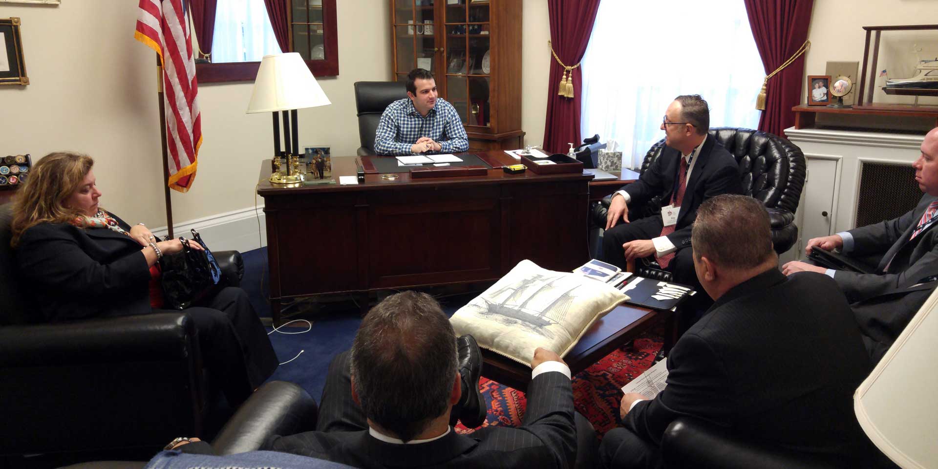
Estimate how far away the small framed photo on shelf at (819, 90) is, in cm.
410.5
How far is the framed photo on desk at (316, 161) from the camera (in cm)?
360.4
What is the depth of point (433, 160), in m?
3.92
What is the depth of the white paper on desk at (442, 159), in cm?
392.2
